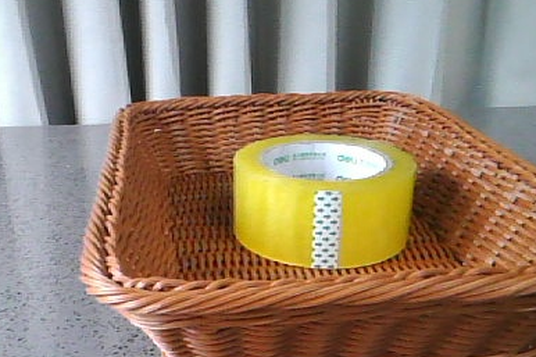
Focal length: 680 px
the tape located at (322, 200) depth value (centimetres) ... 37.3
breadth of the tape located at (322, 200) (centimetres) ... 10.6
